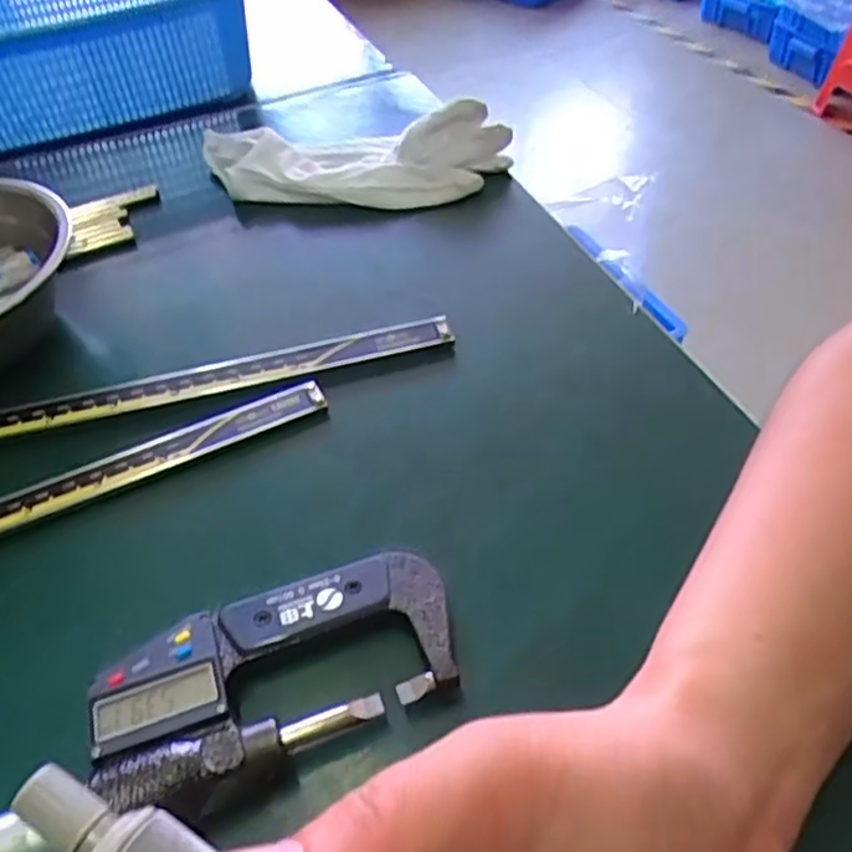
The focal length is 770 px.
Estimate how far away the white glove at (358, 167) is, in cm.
44.0
